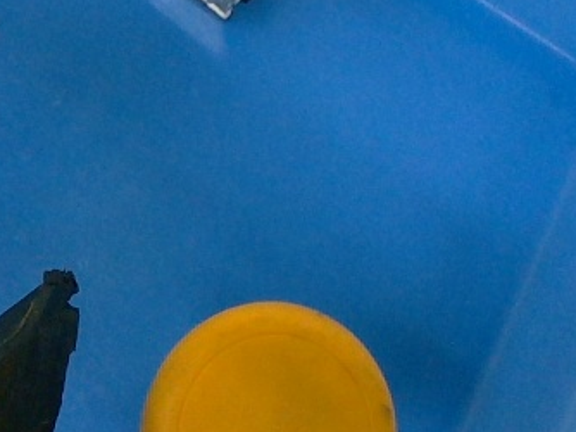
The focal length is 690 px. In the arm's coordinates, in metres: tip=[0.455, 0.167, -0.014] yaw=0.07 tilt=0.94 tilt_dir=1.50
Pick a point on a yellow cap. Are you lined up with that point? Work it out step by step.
Yellow cap: pixel (269, 422)
Spot straight below the gripper: (346, 317)
Offset right in the picture ≈ -0.011 m
Offset up in the picture ≈ -0.015 m
Picture right, in the arm's axes = (cos(yaw), sin(yaw)) = (cos(0.07), sin(0.07)) = (0.998, 0.070)
Picture up, in the arm's axes = (-sin(yaw), cos(yaw)) = (-0.070, 0.998)
Move = offset right × picture right + offset up × picture up = -0.011 × (0.998, 0.070) + (-0.015) × (-0.070, 0.998) = (-0.010, -0.016) m
Target = tip + move = (0.455, 0.167) + (-0.010, -0.016) = (0.445, 0.151) m
Length of the move = √((-0.010)² + (-0.016)²) = 0.019 m
Lined up (within 0.02 m)? 0.019 < 0.02, so yes
